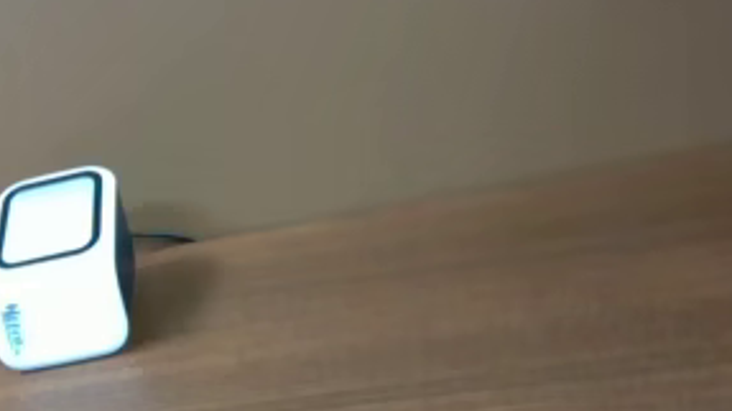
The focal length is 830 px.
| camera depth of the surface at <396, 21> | 58.3 cm |
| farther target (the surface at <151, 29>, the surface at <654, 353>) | the surface at <151, 29> |
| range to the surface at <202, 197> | 62.0 cm |
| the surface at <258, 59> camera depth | 58.3 cm |
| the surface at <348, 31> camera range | 58.1 cm |
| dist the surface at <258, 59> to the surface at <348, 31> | 6.4 cm |
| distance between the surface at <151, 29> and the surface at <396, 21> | 16.8 cm |
